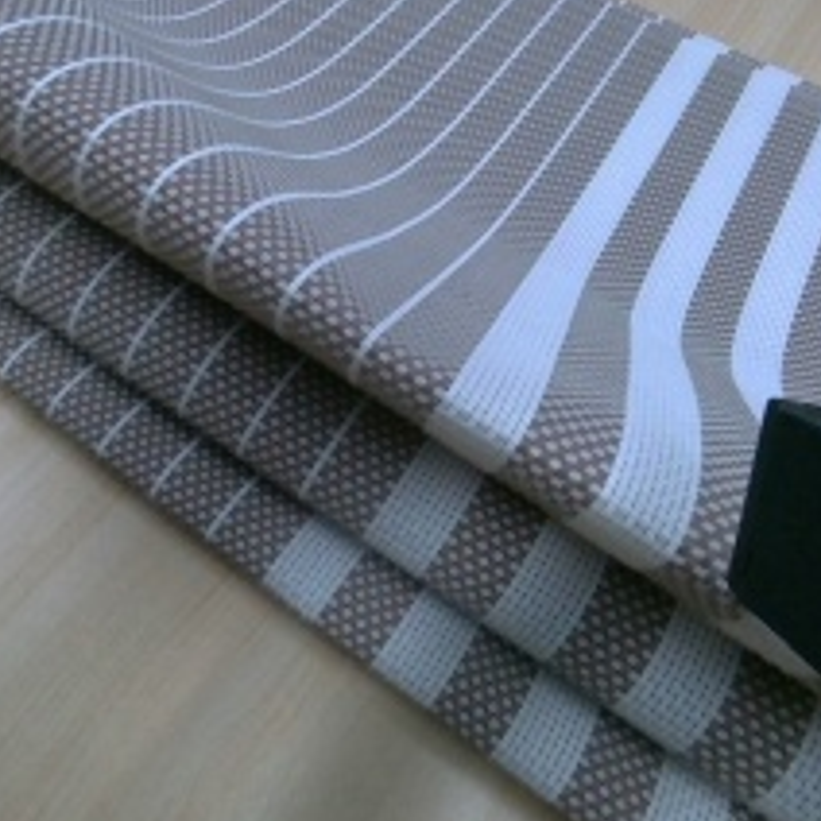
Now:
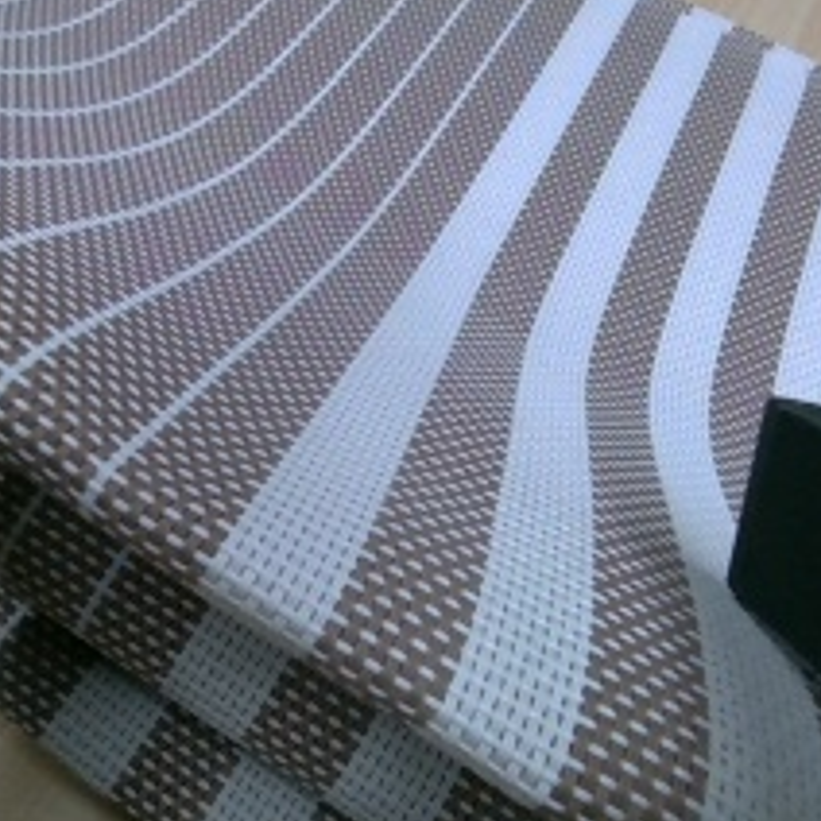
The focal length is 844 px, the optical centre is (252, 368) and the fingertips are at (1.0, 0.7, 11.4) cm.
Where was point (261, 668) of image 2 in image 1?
[451, 503]
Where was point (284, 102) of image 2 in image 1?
[424, 130]
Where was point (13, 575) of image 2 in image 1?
[257, 446]
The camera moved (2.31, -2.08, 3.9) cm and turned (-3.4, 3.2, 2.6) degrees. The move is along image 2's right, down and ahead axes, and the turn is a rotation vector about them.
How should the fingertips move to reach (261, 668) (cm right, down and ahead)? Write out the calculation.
In image 1: (451, 503)
Lens distortion: small
Without the rotation = (451, 503) rotated by (3.4, -3.2, -2.6) degrees = (405, 443)
Shift in y = 443 - 668 = -225 px
Pixels from centre = 443 - 368 = 75 px
Depth = (focal length * move down - pixels from centre * move ahead) / shift = (844 * (-2.08) - 75 * 3.9) / (-225) = (-1755.52 - 292.5) / (-225) = -2048.02 / (-225) = 9.1 cm
Right of the camera = (x - centre x) * depth / focal length = (261 - 252) * 9.1 / 844 = 0.1 cm
Down from the camera = (y - centre y) * depth / focal length = (668 - 368) * 9.1 / 844 = 3.2 cm
From the fingertips = (right, down, depth) - fingertips = (0.1, 3.2, 9.1) - (1.0, 0.7, 11.4) = (-0.9, 2.5, -2.3) cm
If I closed now, would that point be between the fingertips? maybe
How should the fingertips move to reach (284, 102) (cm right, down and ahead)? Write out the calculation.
In image 1: (424, 130)
Lens distortion: small
Without the rotation = (424, 130) rotated by (3.4, -3.2, -2.6) degrees = (366, 71)
Shift in x = 366 - 284 = 82 px
Pixels from centre = 366 - 252 = 114 px
Depth = (focal length * move right - pixels from centre * move ahead) / shift = (844 * 2.31 - 114 * 3.9) / 82 = (1949.64 - 444.6) / 82 = 1505.04 / 82 = 18.4 cm
Right of the camera = (x - centre x) * depth / focal length = (284 - 252) * 18.4 / 844 = 0.7 cm
Down from the camera = (y - centre y) * depth / focal length = (102 - 368) * 18.4 / 844 = -5.8 cm
From the fingertips = (right, down, depth) - fingertips = (0.7, -5.8, 18.4) - (1.0, 0.7, 11.4) = (-0.3, -6.5, 7.0) cm
If I closed now, would that point be between the fingertips? no
